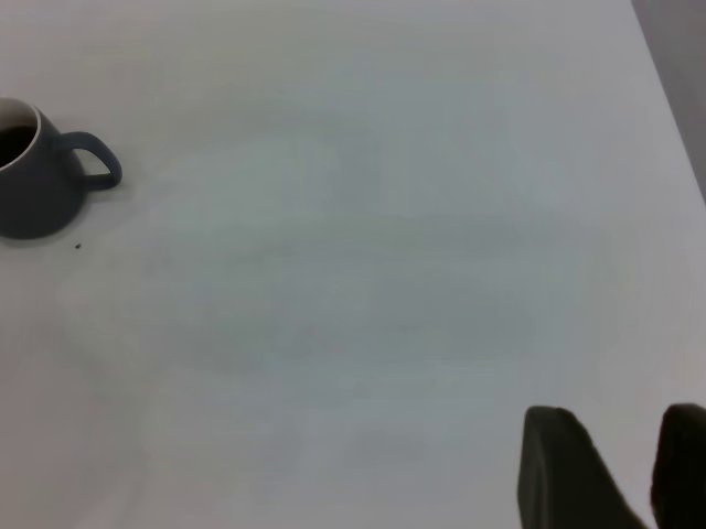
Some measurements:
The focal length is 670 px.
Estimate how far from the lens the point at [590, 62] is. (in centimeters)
65.5
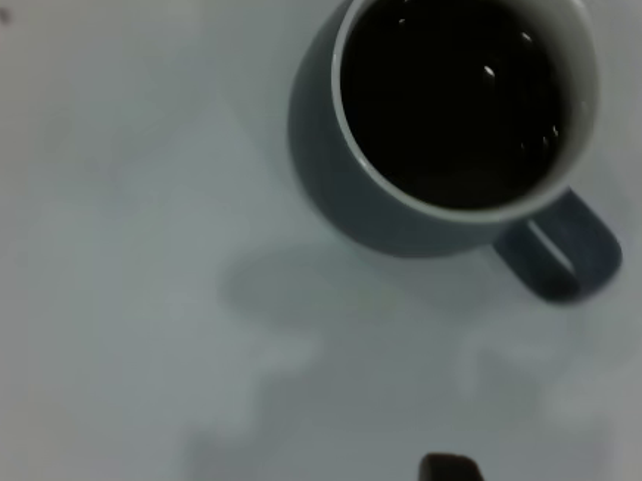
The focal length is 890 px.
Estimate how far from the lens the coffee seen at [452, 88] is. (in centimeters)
33.7
